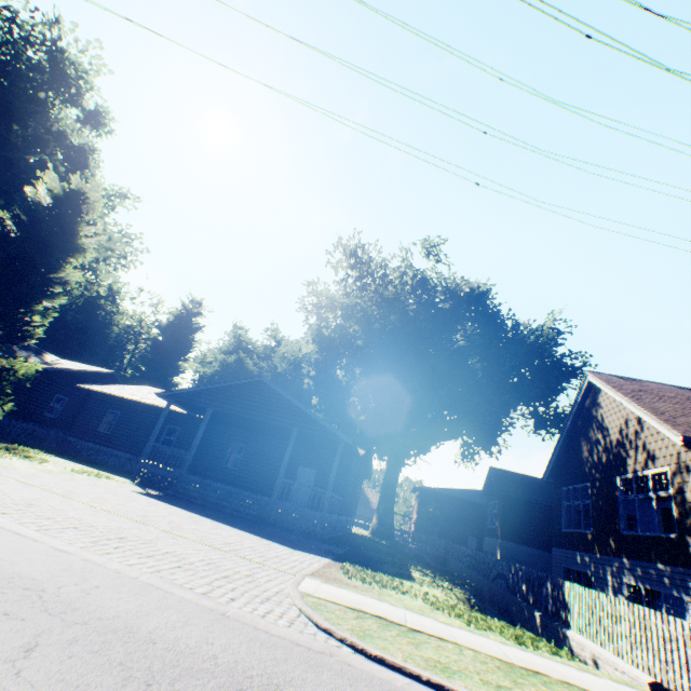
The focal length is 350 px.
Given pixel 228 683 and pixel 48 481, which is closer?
pixel 228 683

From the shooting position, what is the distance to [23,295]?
15.6 m

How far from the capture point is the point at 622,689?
223 inches

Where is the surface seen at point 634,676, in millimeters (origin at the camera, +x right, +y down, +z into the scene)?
(6332, 7255, 7574)

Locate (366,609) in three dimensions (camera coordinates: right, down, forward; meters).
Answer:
(0.36, 4.58, 5.99)

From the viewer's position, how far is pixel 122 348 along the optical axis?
51562mm

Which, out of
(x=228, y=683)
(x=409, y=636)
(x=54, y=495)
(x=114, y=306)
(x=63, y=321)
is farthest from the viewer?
(x=114, y=306)

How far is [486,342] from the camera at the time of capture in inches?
1362

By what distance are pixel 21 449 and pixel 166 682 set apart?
67.4ft

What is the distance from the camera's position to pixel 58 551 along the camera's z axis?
4.75 m

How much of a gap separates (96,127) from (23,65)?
769 centimetres

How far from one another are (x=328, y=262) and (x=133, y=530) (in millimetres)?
33091

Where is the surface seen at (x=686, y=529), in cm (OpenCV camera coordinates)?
(992, 536, 1006)

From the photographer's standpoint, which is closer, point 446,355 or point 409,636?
point 409,636

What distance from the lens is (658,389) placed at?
1507cm

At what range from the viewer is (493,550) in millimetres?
27516

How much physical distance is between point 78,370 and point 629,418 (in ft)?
110

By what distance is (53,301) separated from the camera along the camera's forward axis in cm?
1678

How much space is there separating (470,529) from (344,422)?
29729 millimetres

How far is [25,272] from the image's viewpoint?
15.3m

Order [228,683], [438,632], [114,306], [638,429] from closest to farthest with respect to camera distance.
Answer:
[228,683], [438,632], [638,429], [114,306]

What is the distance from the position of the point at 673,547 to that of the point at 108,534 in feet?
49.1

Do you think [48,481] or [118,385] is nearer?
[48,481]
